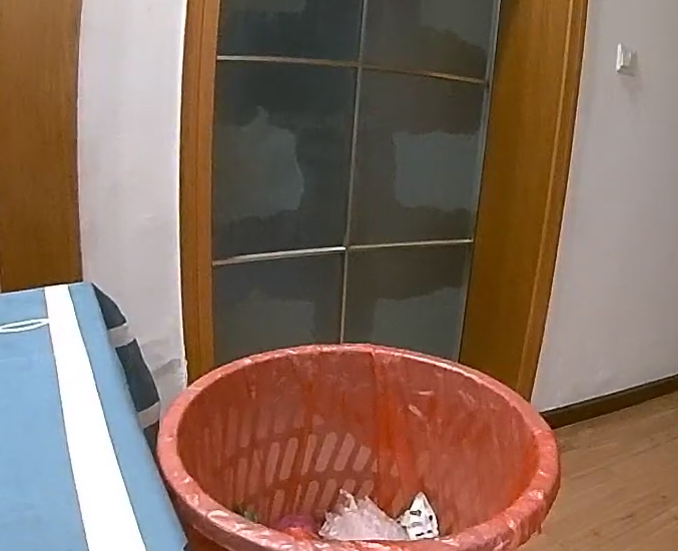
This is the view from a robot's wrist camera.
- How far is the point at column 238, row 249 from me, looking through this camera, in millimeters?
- It's about 1598 millimeters away.
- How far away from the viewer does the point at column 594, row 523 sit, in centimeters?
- Close to 143.3 centimeters.
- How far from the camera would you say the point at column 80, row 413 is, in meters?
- 0.407 meters or so.
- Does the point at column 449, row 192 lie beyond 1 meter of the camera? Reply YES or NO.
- YES
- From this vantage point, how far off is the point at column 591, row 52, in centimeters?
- It's roughly 159.3 centimeters from the lens.
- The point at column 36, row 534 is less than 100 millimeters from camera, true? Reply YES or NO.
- NO
